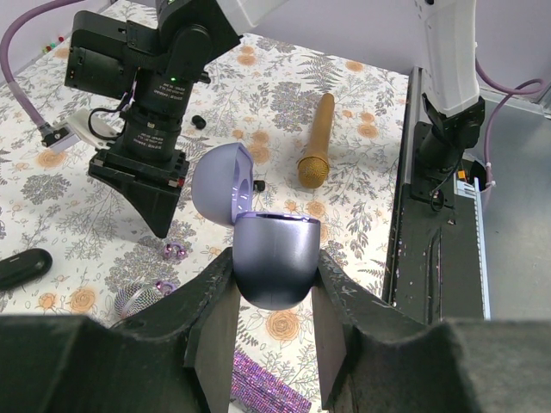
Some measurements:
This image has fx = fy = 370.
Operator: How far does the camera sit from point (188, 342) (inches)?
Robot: 2.8 inches
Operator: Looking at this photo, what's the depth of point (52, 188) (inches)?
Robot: 20.8 inches
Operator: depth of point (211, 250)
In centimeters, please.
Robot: 49.7 centimeters
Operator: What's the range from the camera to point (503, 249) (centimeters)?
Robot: 55.0 centimeters
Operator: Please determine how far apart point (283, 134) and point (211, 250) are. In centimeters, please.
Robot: 26.5 centimeters
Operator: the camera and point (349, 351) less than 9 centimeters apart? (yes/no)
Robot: yes
